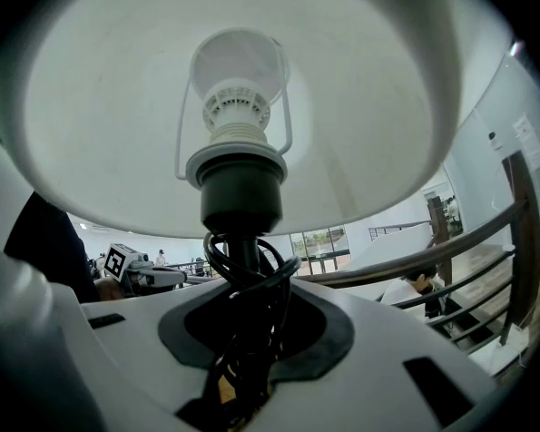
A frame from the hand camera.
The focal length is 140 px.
Query: Say the depth of pixel [368, 273].
Result: Somewhere near 0.57 meters.
Query: Pixel [370, 256] or pixel [155, 278], farther from camera?
Result: Probably pixel [370, 256].
Query: Let me know the depth of pixel [371, 249].
Result: It's 1.87 meters away.
Query: Does pixel [378, 250] fall at a range of less than 0.8 meters from the camera? True or false?
Result: False.
Query: Does the gap between the lens and pixel [385, 244] exceed 4 meters? True or false?
Result: False.
Query: Distance of pixel [370, 256] relative to pixel [385, 244]?
Result: Somewhere around 0.29 meters.
